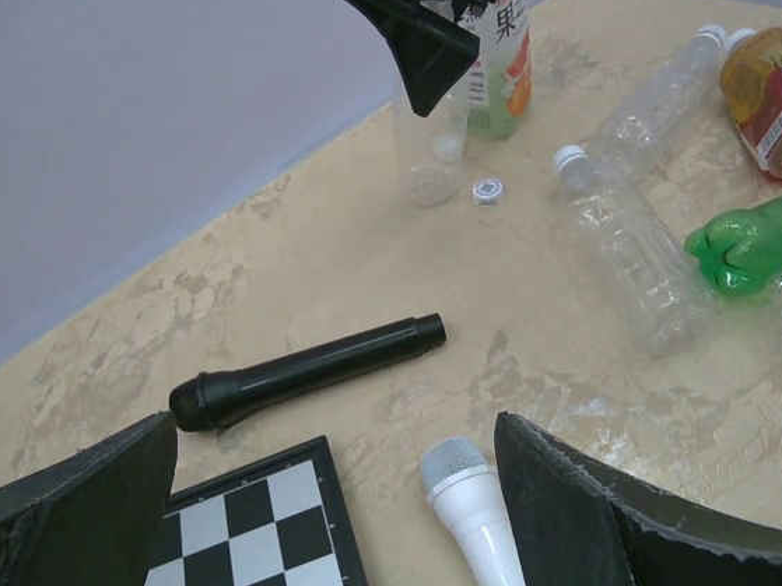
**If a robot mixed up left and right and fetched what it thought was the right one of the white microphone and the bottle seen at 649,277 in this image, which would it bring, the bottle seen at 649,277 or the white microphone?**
the white microphone

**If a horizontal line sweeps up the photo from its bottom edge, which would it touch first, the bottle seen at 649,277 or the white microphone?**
the white microphone

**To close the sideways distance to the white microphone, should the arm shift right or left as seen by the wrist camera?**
right

